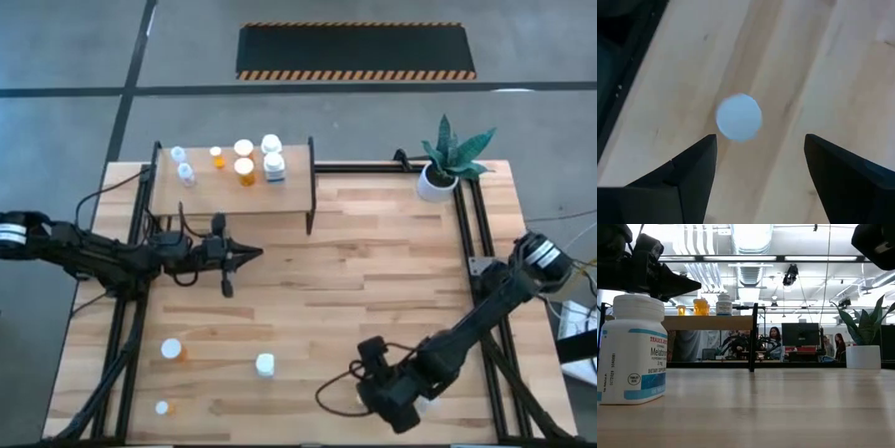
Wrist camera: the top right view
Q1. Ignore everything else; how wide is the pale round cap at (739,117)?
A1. Approximately 2.6 cm.

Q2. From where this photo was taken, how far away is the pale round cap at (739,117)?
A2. About 11.7 cm.

